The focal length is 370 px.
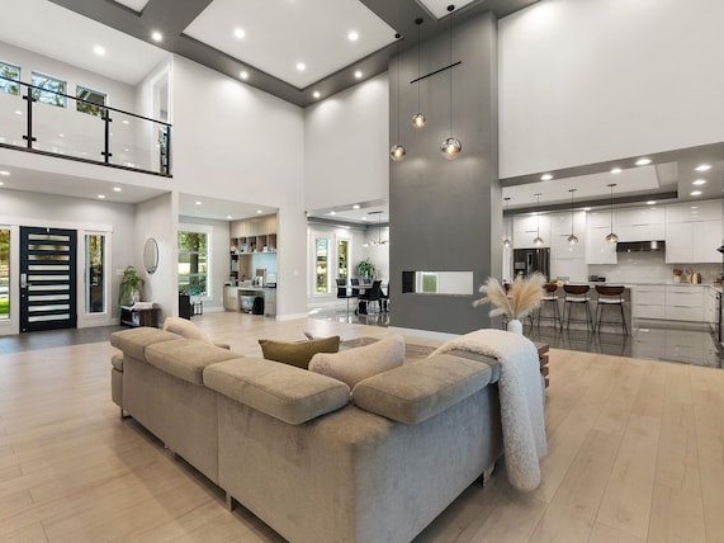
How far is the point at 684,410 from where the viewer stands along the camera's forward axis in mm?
3443

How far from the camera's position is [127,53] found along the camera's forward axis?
737cm

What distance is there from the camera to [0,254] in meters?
6.90

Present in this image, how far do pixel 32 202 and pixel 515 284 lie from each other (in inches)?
362

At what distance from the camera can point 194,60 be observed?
7532 millimetres

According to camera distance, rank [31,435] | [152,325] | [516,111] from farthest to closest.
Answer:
[152,325], [516,111], [31,435]

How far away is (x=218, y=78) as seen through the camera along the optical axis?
797 cm

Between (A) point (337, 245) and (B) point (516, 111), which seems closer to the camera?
(B) point (516, 111)

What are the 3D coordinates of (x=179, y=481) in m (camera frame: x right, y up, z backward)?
(-1.11, -1.27, -2.18)

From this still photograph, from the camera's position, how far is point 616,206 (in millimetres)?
9782

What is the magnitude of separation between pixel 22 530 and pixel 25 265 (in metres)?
7.62

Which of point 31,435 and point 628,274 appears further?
point 628,274

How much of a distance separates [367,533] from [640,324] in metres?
9.96

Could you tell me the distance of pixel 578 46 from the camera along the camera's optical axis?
5.67m

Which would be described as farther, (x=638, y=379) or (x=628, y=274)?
(x=628, y=274)

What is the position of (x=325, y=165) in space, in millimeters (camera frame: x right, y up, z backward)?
(-940, 2658, -9177)

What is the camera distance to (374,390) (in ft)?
5.05

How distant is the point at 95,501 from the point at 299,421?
58.9 inches

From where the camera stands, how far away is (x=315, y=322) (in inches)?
351

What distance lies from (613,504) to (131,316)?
8.56 m

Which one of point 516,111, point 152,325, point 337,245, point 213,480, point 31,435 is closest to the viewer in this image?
point 213,480

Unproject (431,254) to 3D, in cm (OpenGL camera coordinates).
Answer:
(126, 32, -680)

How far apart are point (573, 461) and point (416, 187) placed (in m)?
5.36
